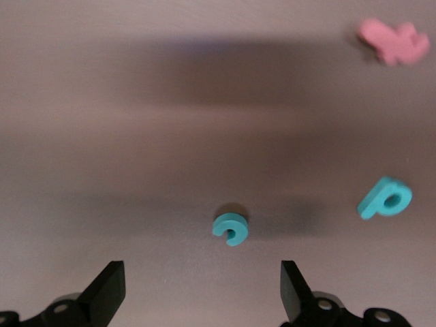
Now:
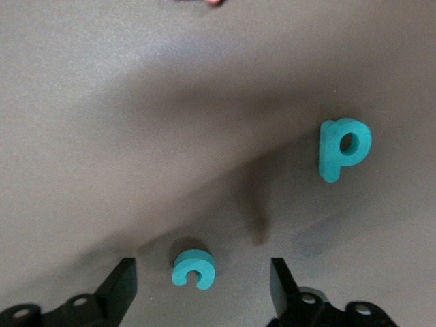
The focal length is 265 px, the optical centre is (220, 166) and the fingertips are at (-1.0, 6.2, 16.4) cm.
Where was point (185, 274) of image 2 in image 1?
[224, 230]
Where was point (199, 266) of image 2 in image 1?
[237, 228]
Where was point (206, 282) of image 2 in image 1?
[236, 241]
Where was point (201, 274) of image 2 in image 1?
[235, 234]
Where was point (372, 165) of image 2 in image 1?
[400, 220]
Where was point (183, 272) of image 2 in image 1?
[223, 227]
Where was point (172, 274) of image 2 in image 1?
[214, 225]
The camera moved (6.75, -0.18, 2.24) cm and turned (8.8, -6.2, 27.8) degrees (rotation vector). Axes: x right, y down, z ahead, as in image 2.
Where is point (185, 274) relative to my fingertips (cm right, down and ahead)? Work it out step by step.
In image 1: (224, 230)
Lens distortion: small
Corrected for the turn = (224, 230) rotated by (-8.8, 6.2, -27.8) degrees = (294, 258)
Parallax in x = 294 - 185 = 109 px
Pixels from centre = 294 - 220 = 74 px
Depth = (focal length * move right - pixels from centre * move ahead) / parallax = (265 * 6.75 - 74 * 2.24) / 109 = (1788.75 - 165.76) / 109 = 1622.99 / 109 = 14.9 cm
Right of the camera = (x - centre x) * depth / focal length = (185 - 220) * 14.9 / 265 = -2.0 cm
Down from the camera = (y - centre y) * depth / focal length = (274 - 166) * 14.9 / 265 = 6.1 cm
Offset = (right, down, depth) - fingertips = (-2.0, 6.1, 14.9) - (-1.0, 6.2, 16.4) = (-1.0, -0.1, -1.5) cm
Would the fingertips close on that exact spot? yes
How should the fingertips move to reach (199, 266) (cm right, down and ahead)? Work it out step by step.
In image 1: (237, 228)
Lens distortion: small
Corrected for the turn = (237, 228) rotated by (-8.8, 6.2, -27.8) degrees = (306, 249)
Parallax in x = 306 - 199 = 107 px
Pixels from centre = 306 - 220 = 86 px
Depth = (focal length * move right - pixels from centre * move ahead) / parallax = (265 * 6.75 - 86 * 2.24) / 107 = (1788.75 - 192.64) / 107 = 1596.11 / 107 = 14.9 cm
Right of the camera = (x - centre x) * depth / focal length = (199 - 220) * 14.9 / 265 = -1.2 cm
Down from the camera = (y - centre y) * depth / focal length = (266 - 166) * 14.9 / 265 = 5.6 cm
Offset = (right, down, depth) - fingertips = (-1.2, 5.6, 14.9) - (-1.0, 6.2, 16.4) = (-0.2, -0.6, -1.5) cm
Would the fingertips close on that exact spot? yes
